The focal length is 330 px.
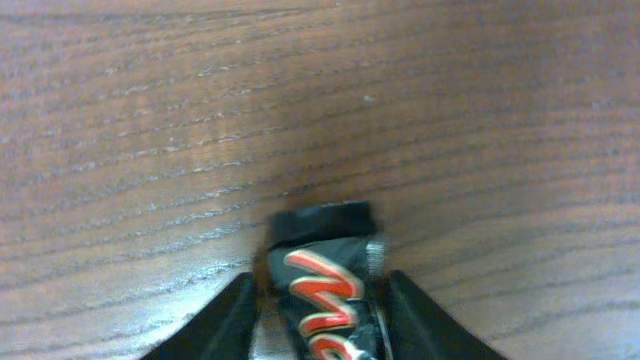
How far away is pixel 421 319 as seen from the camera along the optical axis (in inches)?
2.69

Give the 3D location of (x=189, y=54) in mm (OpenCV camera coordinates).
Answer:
(-40, -39, 100)

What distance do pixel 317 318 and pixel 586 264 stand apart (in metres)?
0.082

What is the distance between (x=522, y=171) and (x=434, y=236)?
3.3 centimetres

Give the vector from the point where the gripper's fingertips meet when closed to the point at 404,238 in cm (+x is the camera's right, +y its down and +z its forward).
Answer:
(2.7, -1.7, 0.3)

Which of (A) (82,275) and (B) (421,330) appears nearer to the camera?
(B) (421,330)

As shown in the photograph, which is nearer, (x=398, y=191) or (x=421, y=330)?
(x=421, y=330)

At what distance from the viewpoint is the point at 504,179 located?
0.096 metres

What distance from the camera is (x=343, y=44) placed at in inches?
3.88

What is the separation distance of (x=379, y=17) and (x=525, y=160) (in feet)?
0.201

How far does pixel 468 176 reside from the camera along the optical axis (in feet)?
0.317

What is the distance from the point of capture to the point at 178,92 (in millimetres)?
101

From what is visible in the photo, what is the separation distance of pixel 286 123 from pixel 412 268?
0.058 meters

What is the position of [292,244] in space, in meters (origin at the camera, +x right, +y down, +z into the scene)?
(-0.007, 0.018, 0.087)

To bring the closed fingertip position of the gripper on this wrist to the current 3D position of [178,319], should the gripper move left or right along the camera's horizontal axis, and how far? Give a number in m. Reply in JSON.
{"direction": "left", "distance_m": 0.043}

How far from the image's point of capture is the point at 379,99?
0.098 metres

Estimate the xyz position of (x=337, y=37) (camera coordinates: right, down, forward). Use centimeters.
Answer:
(0.6, -4.3, 9.9)

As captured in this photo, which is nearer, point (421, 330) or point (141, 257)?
point (421, 330)

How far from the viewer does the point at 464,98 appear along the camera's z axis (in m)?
0.097

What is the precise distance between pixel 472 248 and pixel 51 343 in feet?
0.444

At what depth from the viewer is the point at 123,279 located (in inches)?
4.00

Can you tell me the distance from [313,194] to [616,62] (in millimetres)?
97

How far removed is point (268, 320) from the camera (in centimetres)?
10.0

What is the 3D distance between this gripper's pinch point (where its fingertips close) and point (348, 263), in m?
0.020
